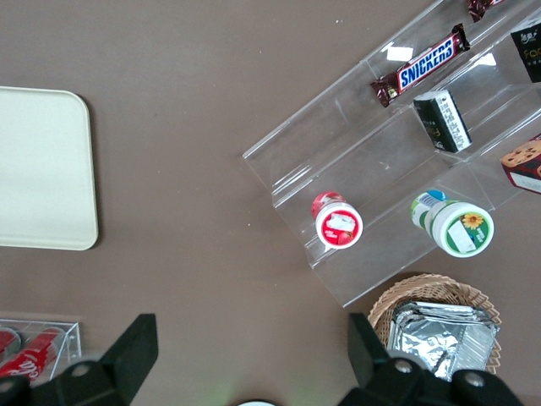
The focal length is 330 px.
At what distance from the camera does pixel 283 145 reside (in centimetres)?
53.2

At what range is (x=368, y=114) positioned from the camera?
519 millimetres

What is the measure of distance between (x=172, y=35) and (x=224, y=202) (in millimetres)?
272

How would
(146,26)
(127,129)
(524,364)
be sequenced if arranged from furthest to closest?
(524,364) > (127,129) > (146,26)

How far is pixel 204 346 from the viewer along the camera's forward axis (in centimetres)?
63.1

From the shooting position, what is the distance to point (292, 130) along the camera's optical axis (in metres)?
0.53

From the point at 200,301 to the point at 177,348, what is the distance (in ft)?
0.38

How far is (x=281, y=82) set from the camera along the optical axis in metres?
0.51

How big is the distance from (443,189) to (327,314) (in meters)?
0.33

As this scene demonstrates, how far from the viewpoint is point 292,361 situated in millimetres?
639

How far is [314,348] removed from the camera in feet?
2.07

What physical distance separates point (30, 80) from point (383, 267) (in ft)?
1.97

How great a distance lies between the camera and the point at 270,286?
0.60 m

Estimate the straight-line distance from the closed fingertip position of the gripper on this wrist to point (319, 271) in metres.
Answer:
0.28

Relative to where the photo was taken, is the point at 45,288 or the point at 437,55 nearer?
the point at 437,55

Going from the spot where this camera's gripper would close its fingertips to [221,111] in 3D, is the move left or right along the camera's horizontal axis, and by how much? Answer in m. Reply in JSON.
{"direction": "left", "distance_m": 0.074}

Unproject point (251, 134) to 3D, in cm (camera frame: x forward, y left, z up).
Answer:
(52.8, 3.7, 11.2)

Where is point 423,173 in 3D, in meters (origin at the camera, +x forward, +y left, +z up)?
(0.453, -0.209, 0.041)

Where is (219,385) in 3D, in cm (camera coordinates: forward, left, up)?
(65.4, 11.1, -36.8)

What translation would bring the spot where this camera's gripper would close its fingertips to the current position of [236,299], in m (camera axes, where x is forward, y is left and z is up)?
(0.449, 0.061, -0.124)

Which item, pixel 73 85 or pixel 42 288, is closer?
pixel 73 85

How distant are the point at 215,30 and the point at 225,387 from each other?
2.154 ft

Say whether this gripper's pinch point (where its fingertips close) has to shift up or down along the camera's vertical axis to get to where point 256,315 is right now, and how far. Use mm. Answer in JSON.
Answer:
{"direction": "down", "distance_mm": 157}

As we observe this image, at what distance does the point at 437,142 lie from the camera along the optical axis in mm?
420

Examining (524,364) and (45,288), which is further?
(524,364)

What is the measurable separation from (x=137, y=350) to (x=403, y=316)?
0.50 m

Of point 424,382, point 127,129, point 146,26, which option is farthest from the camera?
point 127,129
